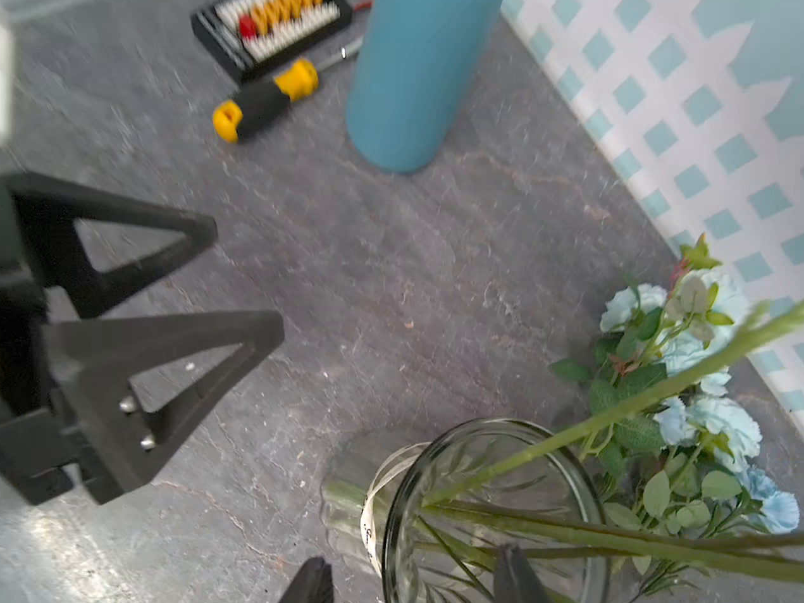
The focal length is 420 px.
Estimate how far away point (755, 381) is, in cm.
52.7
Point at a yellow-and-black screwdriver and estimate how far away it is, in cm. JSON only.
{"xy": [261, 99], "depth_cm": 37.2}
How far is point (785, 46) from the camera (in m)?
0.388
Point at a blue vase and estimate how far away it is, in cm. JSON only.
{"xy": [430, 20], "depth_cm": 28.7}
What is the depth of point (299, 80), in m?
0.393
